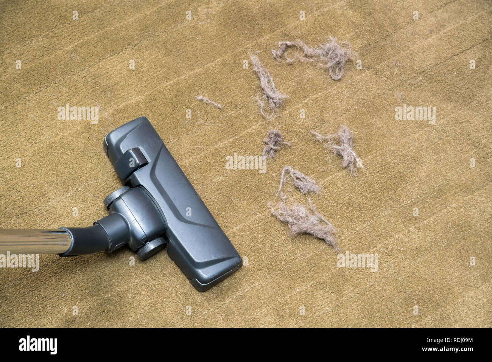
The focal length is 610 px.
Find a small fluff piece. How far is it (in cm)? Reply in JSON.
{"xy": [321, 53], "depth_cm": 98.9}
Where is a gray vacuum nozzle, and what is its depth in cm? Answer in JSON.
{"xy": [156, 211], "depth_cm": 85.3}
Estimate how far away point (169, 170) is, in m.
0.881
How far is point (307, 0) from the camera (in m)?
1.018
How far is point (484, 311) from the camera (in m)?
0.902
